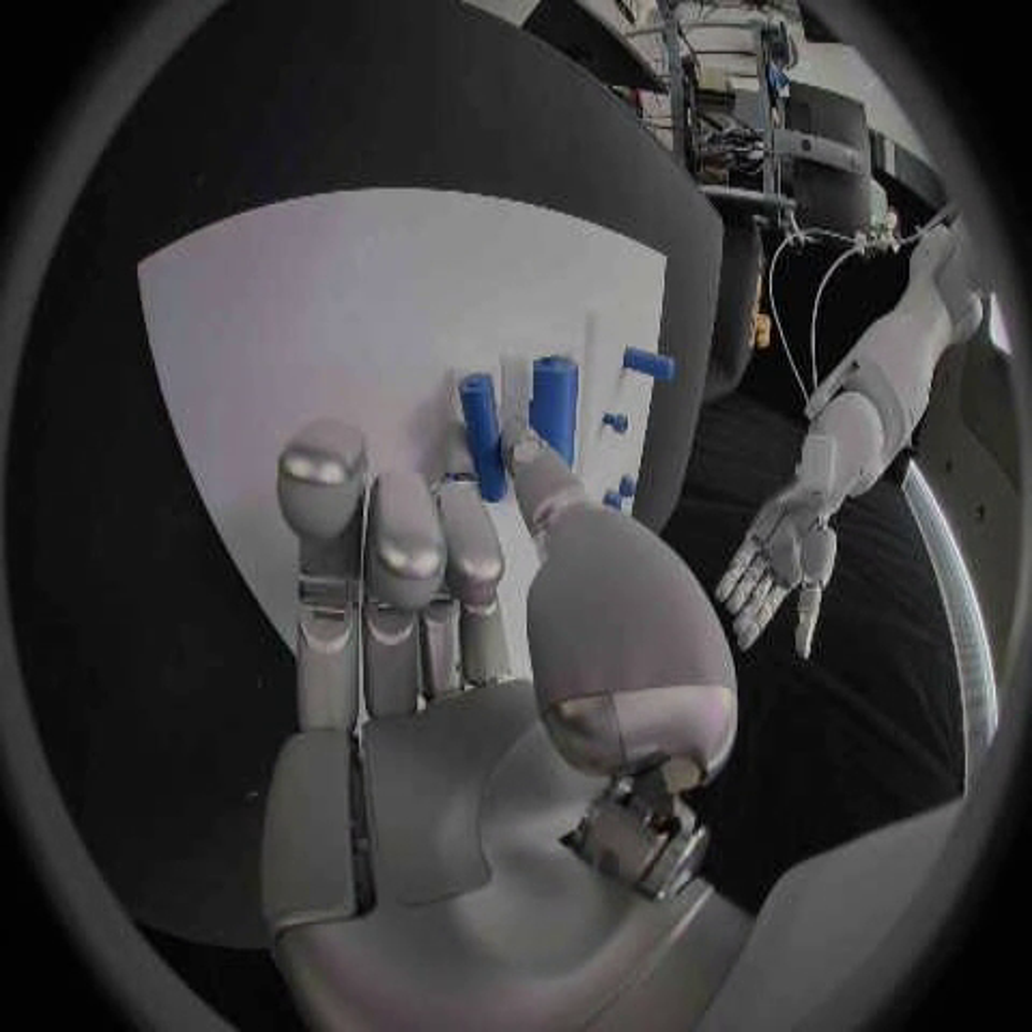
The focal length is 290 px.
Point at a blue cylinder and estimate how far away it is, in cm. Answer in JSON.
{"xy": [553, 403], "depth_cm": 14.6}
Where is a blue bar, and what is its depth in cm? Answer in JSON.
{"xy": [661, 366], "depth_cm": 19.9}
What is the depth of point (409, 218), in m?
0.09
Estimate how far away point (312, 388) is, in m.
0.09
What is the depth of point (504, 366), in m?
0.15
